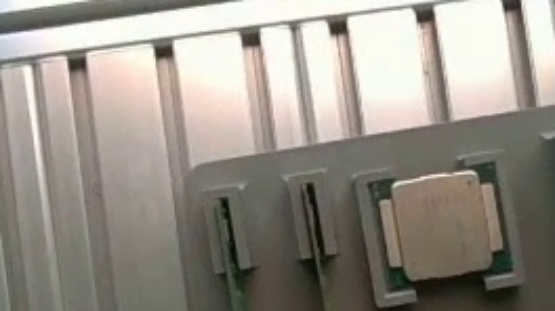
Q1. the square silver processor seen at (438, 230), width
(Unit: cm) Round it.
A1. Somewhere near 5 cm.

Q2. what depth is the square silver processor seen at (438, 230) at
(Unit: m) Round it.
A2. The square silver processor seen at (438, 230) sits about 0.35 m away.

